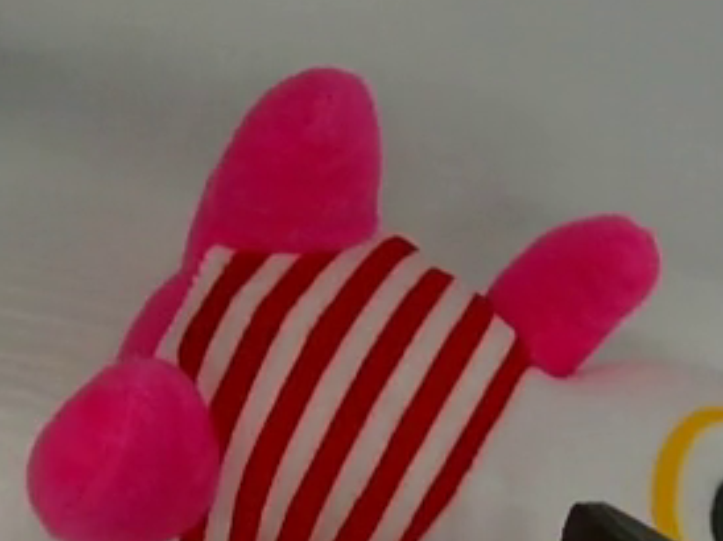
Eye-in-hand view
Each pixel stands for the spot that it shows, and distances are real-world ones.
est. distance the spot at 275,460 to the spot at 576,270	3 inches.
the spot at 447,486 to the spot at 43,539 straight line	4 inches.
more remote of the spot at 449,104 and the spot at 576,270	The spot at 449,104.
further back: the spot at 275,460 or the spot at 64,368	The spot at 64,368.
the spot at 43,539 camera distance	9 inches.
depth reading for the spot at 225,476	8 inches.
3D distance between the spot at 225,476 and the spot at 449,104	6 inches.
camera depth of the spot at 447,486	8 inches.
